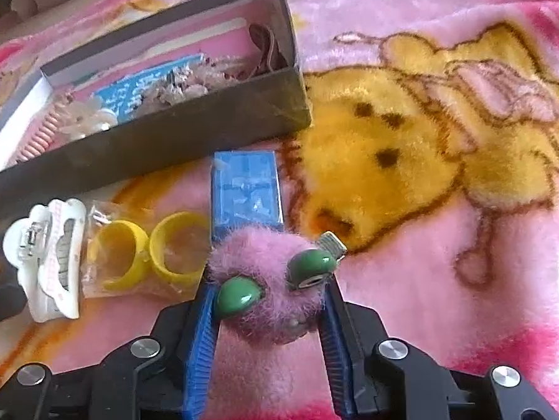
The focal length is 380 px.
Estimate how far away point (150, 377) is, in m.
0.071
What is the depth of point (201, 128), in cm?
21.2
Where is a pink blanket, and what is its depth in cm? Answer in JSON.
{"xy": [536, 200], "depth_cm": 13.3}
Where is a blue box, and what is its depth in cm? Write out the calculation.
Position in the image: (245, 178)
Opposite edges: (211, 198), (279, 190)
Size in pixels = sqrt((279 - 211)**2 + (198 - 190)**2) = 68 px
Actual size ~ 2.9 cm
Depth = focal length * actual size / size in pixels = 380 * 2.9 / 68 = 16.2 cm
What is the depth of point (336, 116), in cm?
22.0
